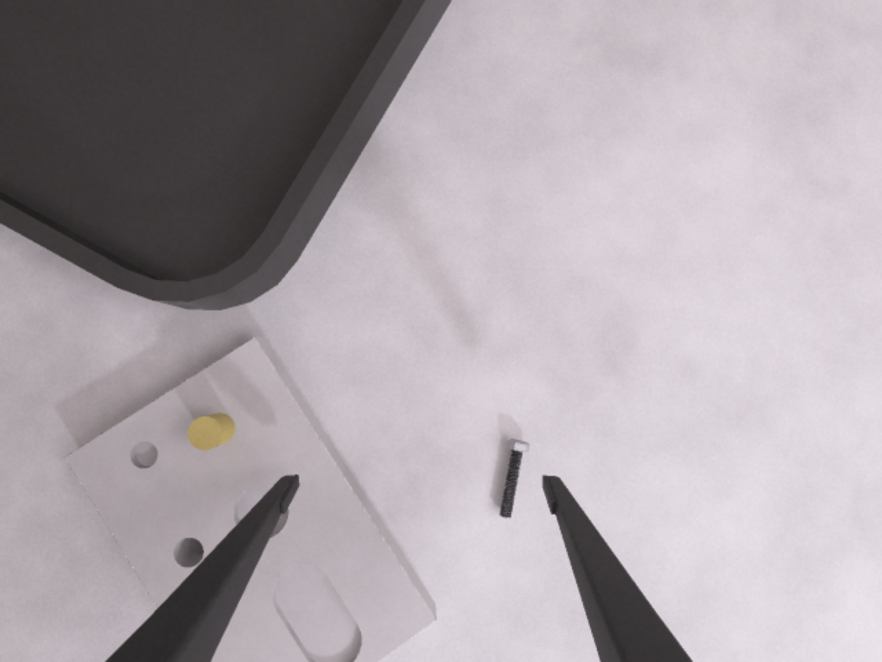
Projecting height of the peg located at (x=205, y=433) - 1.2 cm
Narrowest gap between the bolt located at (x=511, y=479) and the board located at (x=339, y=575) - 4.0 cm
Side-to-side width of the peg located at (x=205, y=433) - 1.2 cm
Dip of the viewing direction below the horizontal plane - 85°
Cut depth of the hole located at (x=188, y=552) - 1.2 cm
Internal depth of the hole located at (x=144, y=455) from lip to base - 0.4 cm
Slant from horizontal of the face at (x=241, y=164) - 0°
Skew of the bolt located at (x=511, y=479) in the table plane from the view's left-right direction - 79°
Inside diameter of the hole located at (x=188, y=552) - 1.1 cm
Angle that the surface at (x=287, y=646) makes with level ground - 1°
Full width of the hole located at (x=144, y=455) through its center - 1.0 cm
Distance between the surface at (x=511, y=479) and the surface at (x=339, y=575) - 7.3 cm
